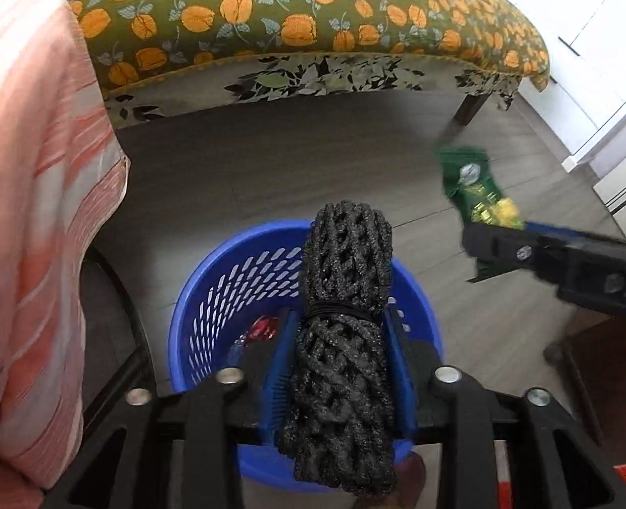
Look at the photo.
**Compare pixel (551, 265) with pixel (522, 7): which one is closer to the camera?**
pixel (551, 265)

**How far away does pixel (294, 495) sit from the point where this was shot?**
0.394 metres

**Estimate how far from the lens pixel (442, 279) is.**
0.635 metres

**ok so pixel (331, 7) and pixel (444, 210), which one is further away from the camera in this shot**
pixel (444, 210)

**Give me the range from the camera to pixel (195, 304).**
0.264 metres

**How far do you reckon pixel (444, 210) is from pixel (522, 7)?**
1.379 metres

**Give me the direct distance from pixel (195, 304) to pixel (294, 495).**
0.378 metres

